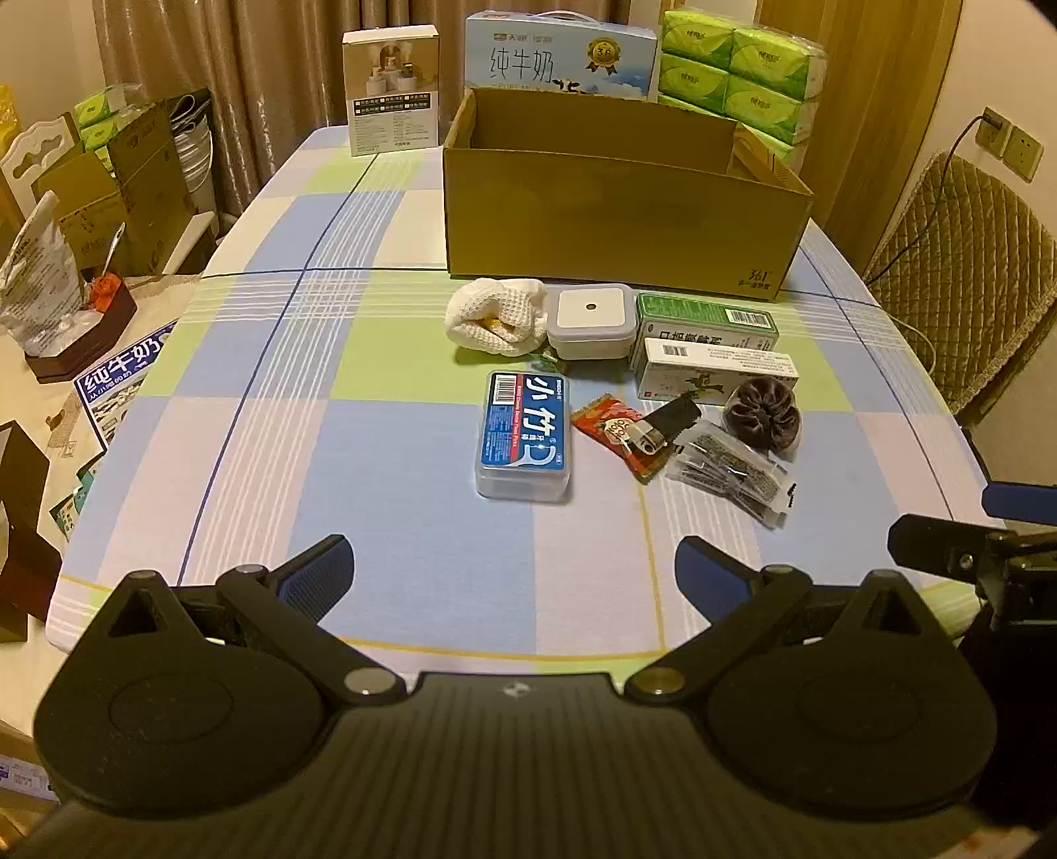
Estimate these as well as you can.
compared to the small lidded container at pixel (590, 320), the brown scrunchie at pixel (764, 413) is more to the right in this shot.
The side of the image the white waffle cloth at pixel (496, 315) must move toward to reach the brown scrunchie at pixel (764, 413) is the right.
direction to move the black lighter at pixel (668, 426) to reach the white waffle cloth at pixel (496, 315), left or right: left
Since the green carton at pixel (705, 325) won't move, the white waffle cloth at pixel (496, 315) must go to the right in the image to meet it.
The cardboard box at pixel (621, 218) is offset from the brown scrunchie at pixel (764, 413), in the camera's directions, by 3.4 inches to the left, 6.6 inches up and 2.7 inches forward.
